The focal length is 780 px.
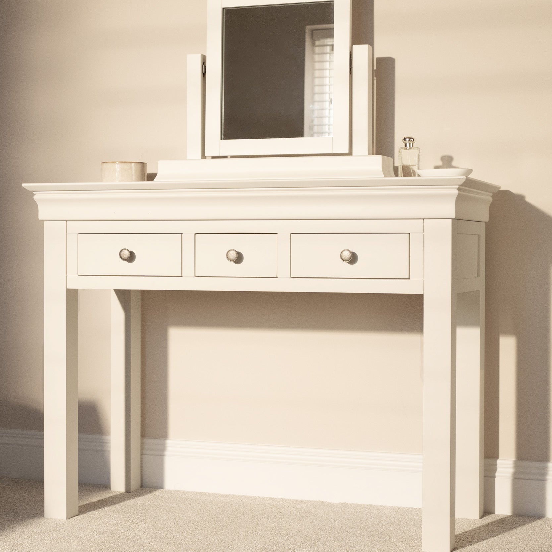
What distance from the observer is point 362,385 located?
7.67ft

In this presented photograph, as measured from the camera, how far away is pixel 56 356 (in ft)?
6.93

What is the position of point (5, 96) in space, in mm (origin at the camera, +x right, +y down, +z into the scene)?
(-900, -595, 2585)

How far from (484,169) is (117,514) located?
4.64ft

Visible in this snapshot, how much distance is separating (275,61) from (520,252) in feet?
2.93

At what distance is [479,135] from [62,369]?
1336mm

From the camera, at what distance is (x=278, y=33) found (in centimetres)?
227

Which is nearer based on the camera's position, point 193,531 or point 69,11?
point 193,531

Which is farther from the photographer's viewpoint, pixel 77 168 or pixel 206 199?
pixel 77 168

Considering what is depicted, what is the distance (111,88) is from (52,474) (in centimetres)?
120

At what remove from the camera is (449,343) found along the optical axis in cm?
184

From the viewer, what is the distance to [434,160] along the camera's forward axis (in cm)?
227

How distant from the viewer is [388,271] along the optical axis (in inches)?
72.7

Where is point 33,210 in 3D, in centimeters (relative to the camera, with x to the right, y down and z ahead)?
(-80, -21, 257)

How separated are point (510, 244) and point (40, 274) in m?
1.48

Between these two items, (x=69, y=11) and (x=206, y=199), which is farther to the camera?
(x=69, y=11)

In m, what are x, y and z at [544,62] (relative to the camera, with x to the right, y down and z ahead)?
(0.75, -0.60, 2.19)

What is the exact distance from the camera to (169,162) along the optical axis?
87.3 inches

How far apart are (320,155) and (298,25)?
14.9 inches

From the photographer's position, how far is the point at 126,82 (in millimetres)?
2489

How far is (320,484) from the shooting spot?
2.34 meters
